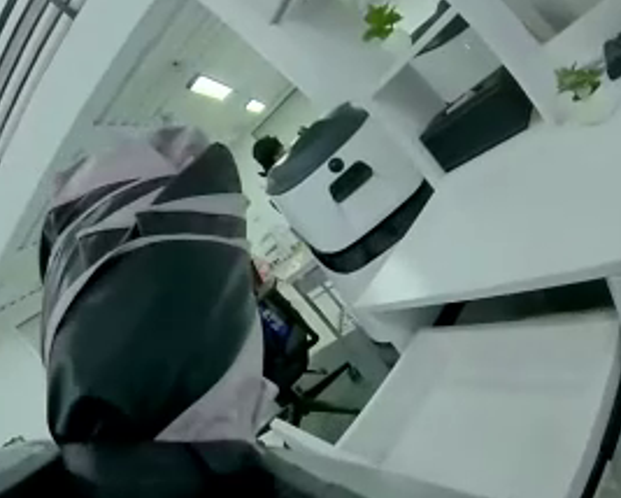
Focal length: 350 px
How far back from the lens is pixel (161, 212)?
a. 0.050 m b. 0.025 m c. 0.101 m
c
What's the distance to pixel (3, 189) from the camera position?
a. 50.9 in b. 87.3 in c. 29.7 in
b
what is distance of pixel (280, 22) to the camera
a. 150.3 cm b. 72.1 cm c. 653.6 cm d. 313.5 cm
b
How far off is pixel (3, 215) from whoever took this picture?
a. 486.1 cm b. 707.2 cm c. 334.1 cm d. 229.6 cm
d
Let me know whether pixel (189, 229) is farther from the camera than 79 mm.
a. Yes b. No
a
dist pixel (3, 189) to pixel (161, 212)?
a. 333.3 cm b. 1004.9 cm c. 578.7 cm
a
